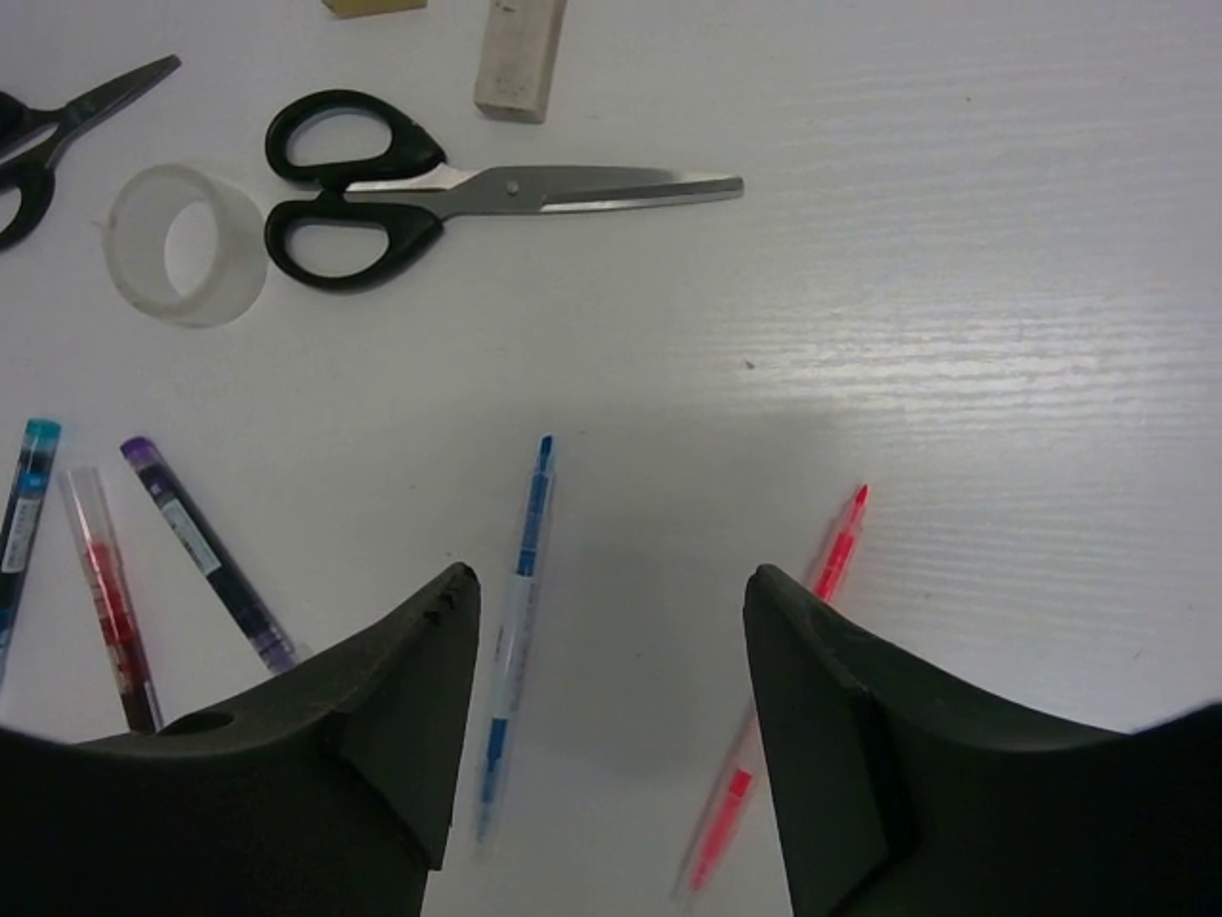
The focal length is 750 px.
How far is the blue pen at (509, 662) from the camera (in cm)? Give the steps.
Actual span ≈ 14.1 cm
Edges: (480, 843), (547, 436)
Span in pixels = √((547 − 480)² + (843 − 436)²) = 412 px
Distance from the camera = focal length × actual span ÷ span in pixels = 750 × 14.1 ÷ 412 = 25.7 cm
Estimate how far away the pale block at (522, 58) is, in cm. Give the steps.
Actual span ≈ 2.2 cm
Edges: (482, 51), (554, 64)
Span in pixels = √((554 − 482)² + (64 − 51)²) = 73 px
Distance from the camera = focal length × actual span ÷ span in pixels = 750 × 2.2 ÷ 73 = 22.6 cm
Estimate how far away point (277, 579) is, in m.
0.265
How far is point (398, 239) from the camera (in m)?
0.241
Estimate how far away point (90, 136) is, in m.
0.271
